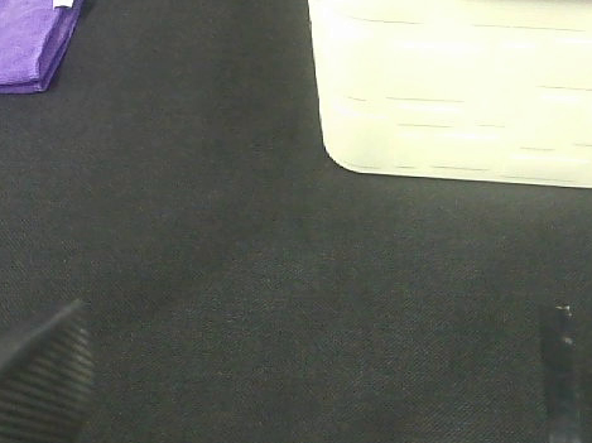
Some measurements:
distance point (266, 307) and point (340, 362)
Options: 11.5 cm | 23.2 cm | 46.7 cm | 5.7 cm
Answer: 5.7 cm
what is the distance from camera to point (116, 220) minus the distance to point (437, 62)
Options: 16.4 cm | 5.1 cm | 9.1 cm | 2.8 cm
Answer: 9.1 cm
Which is nearer in depth, point (150, 393) or point (244, 163)?
Options: point (150, 393) | point (244, 163)
Answer: point (150, 393)
